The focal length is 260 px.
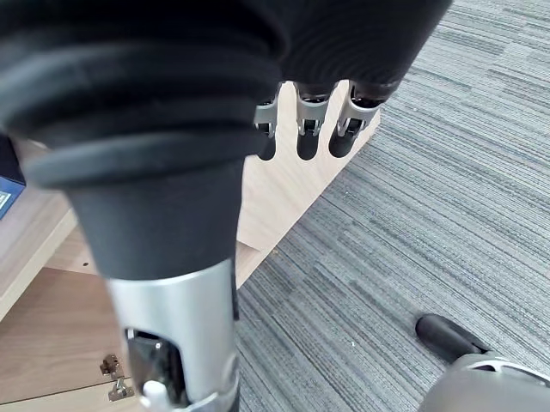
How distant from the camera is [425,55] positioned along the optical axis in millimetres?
705

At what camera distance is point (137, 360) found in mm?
61

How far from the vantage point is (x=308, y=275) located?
25.68 inches

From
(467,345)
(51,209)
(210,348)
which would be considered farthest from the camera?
(467,345)

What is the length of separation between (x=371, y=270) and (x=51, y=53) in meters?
0.638

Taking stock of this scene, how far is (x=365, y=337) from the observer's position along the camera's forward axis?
0.561m

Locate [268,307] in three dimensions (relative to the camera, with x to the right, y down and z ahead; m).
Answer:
(0.001, 0.237, 0.669)

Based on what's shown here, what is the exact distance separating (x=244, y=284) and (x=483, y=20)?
3.131ft

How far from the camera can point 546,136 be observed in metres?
0.536

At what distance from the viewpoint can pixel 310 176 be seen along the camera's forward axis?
2.067 ft

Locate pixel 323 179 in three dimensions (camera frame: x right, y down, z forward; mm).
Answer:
(144, -96, 676)

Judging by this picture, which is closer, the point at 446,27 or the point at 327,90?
the point at 327,90

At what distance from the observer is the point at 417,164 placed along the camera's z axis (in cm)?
62.8

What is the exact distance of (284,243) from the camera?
707 millimetres

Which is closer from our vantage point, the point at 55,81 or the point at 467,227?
the point at 55,81

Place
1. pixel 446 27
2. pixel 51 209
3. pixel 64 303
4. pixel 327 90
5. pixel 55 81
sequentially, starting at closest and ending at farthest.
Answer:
pixel 55 81, pixel 327 90, pixel 51 209, pixel 64 303, pixel 446 27

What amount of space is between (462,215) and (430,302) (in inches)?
7.82

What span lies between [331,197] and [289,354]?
0.403 metres

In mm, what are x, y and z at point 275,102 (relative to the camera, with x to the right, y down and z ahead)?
(4, -60, 136)

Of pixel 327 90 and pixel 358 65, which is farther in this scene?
pixel 327 90

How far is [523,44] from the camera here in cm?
60.6

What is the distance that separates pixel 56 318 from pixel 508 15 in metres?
1.304

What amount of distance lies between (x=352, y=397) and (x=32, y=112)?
668 millimetres
